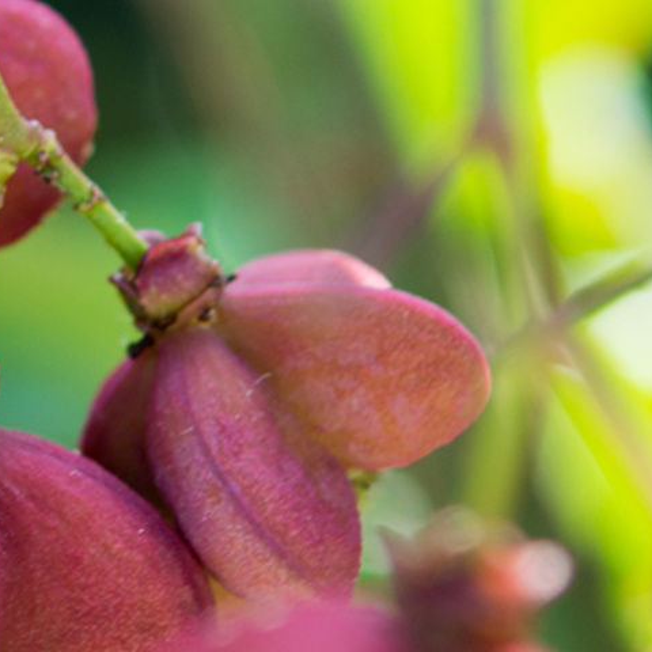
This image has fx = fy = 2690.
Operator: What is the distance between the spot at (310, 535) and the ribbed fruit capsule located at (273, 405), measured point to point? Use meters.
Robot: That's roughly 0.004 m.
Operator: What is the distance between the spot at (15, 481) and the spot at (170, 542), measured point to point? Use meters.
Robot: That's roughly 0.005 m.
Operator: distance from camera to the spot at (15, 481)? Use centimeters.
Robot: It's about 7.3 cm away.
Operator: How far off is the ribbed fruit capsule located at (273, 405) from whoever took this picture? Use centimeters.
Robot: Estimated at 7.6 cm.
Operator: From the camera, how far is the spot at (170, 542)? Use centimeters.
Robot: 7.3 cm.
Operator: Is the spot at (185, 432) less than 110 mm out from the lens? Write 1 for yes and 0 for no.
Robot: 1
